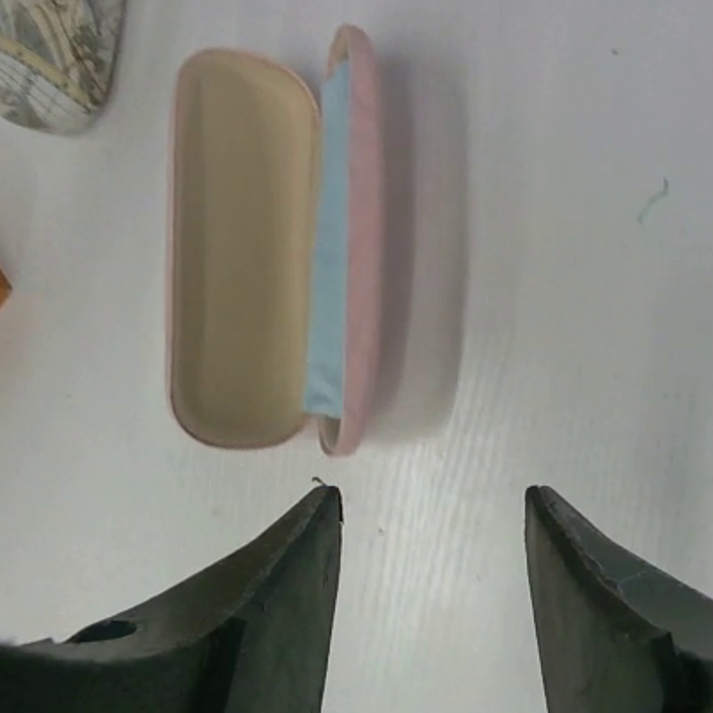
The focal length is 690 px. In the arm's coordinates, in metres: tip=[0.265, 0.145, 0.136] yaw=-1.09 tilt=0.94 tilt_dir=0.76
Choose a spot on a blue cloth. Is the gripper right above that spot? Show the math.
Blue cloth: at (329, 268)
Where the gripper would land: (548, 463)
Gap right in the picture ≈ -0.086 m
Gap up in the picture ≈ 0.079 m
Picture right, in the arm's axes = (cos(yaw), sin(yaw)) = (cos(-1.09), sin(-1.09)) = (0.462, -0.887)
Picture up, in the arm's axes = (-sin(yaw), cos(yaw)) = (0.887, 0.462)
Move = gap right × picture right + gap up × picture up = -0.086 × (0.462, -0.887) + 0.079 × (0.887, 0.462) = (0.030, 0.113) m
Target = tip + move = (0.265, 0.145) + (0.030, 0.113) = (0.295, 0.258) m
Distance to move = √(0.030² + 0.113²) = 0.117 m
Lined up (within 0.02 m)? 0.117 ≥ 0.02, so no
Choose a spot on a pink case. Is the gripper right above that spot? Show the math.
Pink case: at (247, 116)
Where the gripper would land: (548, 463)
Gap right in the picture ≈ -0.117 m
Gap up in the picture ≈ 0.140 m
Picture right, in the arm's axes = (cos(yaw), sin(yaw)) = (cos(-1.09), sin(-1.09)) = (0.462, -0.887)
Picture up, in the arm's axes = (-sin(yaw), cos(yaw)) = (0.887, 0.462)
Move = gap right × picture right + gap up × picture up = -0.117 × (0.462, -0.887) + 0.140 × (0.887, 0.462) = (0.070, 0.168) m
Target = tip + move = (0.265, 0.145) + (0.070, 0.168) = (0.335, 0.313) m
Distance to move = √(0.070² + 0.168²) = 0.182 m
Lined up (within 0.02 m)? 0.182 ≥ 0.02, so no
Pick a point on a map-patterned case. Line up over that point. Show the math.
Map-patterned case: at (45, 45)
Where the gripper would land: (548, 463)
Gap right in the picture ≈ -0.222 m
Gap up in the picture ≈ 0.186 m
Picture right, in the arm's axes = (cos(yaw), sin(yaw)) = (cos(-1.09), sin(-1.09)) = (0.462, -0.887)
Picture up, in the arm's axes = (-sin(yaw), cos(yaw)) = (0.887, 0.462)
Move = gap right × picture right + gap up × picture up = -0.222 × (0.462, -0.887) + 0.186 × (0.887, 0.462) = (0.062, 0.283) m
Target = tip + move = (0.265, 0.145) + (0.062, 0.283) = (0.327, 0.428) m
Distance to move = √(0.062² + 0.283²) = 0.290 m
Lined up to begin with (within 0.02 m)? 0.290 ≥ 0.02, so no
